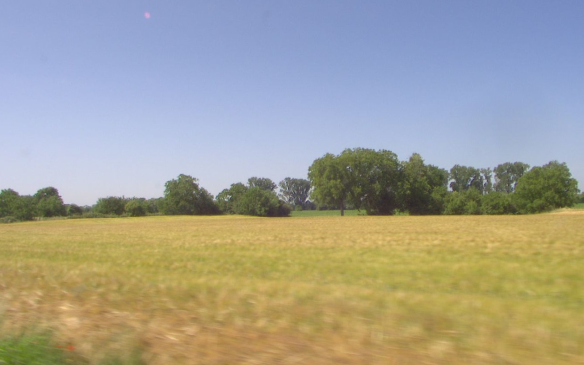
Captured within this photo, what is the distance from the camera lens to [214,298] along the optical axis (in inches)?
286

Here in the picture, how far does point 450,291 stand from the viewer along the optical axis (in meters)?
8.79

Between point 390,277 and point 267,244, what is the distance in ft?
29.1

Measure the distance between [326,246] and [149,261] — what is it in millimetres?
6139

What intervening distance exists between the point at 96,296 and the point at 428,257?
30.6 feet

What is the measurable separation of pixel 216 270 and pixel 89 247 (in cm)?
994

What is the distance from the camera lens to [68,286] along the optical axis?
27.3ft

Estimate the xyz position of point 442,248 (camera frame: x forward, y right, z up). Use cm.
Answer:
(1463, 494, -207)

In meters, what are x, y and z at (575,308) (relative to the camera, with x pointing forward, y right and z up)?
(7.00, 4.52, -1.92)

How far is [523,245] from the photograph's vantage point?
1508 centimetres

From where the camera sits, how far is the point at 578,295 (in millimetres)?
7565

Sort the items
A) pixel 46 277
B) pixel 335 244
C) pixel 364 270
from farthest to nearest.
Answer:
pixel 335 244 → pixel 364 270 → pixel 46 277

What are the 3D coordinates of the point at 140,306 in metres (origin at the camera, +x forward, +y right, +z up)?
(6.28, -2.10, -1.66)

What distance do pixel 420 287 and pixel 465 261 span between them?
4.09 m

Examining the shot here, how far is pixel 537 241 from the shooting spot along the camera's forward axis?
16359 mm

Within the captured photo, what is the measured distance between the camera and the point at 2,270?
35.3 ft

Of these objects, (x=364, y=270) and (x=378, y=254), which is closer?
(x=364, y=270)

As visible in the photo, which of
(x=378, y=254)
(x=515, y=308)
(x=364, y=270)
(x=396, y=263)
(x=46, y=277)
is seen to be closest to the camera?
(x=515, y=308)

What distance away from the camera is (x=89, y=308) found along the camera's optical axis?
19.7 ft

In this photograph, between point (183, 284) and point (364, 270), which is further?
point (364, 270)

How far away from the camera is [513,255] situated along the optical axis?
12835 millimetres

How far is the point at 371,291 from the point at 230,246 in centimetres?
1055

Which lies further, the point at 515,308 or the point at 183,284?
the point at 183,284
